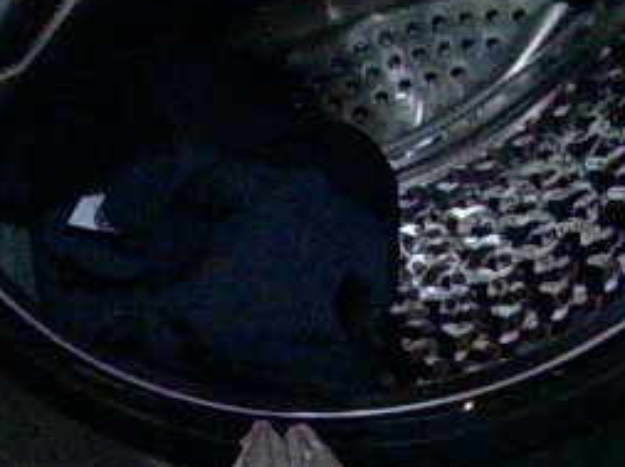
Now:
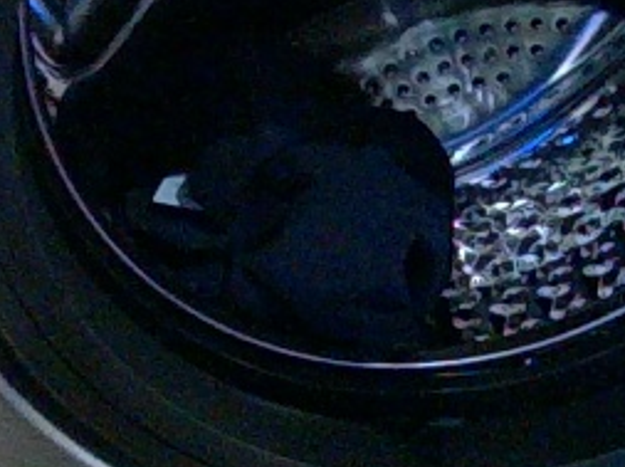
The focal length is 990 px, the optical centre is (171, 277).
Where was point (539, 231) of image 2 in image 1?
[493, 240]
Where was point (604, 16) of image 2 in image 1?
[563, 7]
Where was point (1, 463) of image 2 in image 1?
out of view
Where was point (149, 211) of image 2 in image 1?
[66, 234]
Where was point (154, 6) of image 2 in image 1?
[82, 1]
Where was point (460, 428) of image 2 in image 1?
out of view
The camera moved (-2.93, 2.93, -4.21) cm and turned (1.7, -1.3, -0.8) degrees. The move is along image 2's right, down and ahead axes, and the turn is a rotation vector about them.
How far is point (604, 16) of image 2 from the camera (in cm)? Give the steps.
Same point in image 1: (563, 7)
Lens distortion: small
Corrected for the turn = (563, 7) rotated by (-1.7, 1.3, 0.8) degrees = (590, 42)
Shift in y = 42 - 16 = 26 px
Pixels from centre = 42 - 277 = -235 px
Depth = (focal length * move down - pixels from centre * move ahead) / shift = (990 * 2.93 - (-235) * (-4.21)) / 26 = (2900.7 - 989.35) / 26 = 1911.35 / 26 = 73.5 cm
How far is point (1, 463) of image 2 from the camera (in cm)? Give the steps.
Same point in image 1: out of view, so can't triangulate
Estimated depth ~ 35.5 cm
